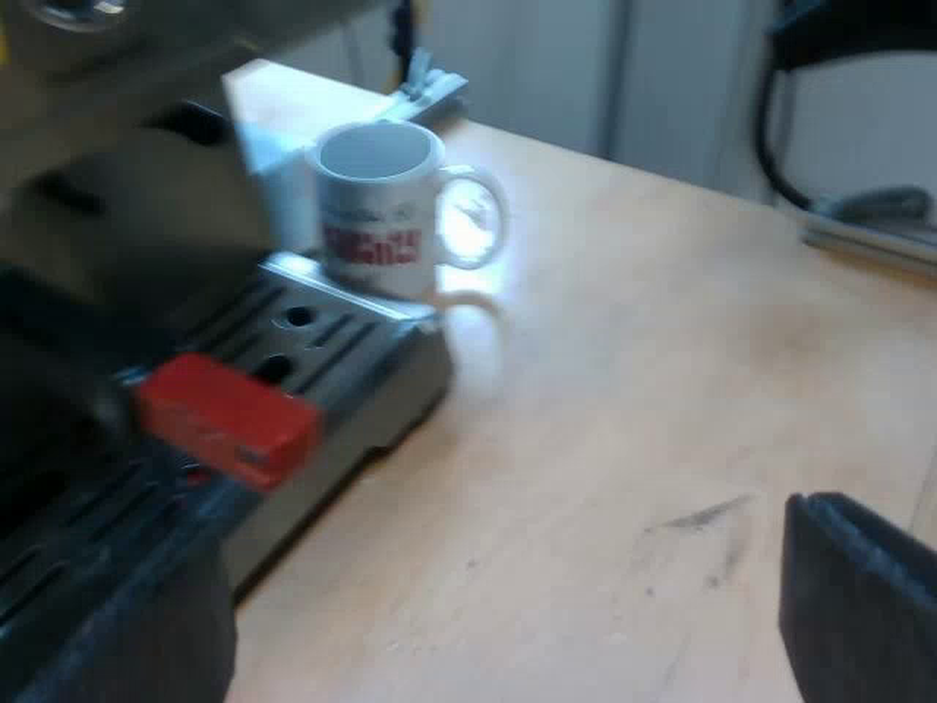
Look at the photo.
i wonder if the white mug is wider than 20 centimetres
True or false?
False
What is the Euclidean distance between the espresso machine at (144,262) and the white mug at (396,196) (centimeters)? A rough figure will do.
15
Guess how far the espresso machine at (144,262) is from the lens. Use centimeters. A rough figure will do.
45
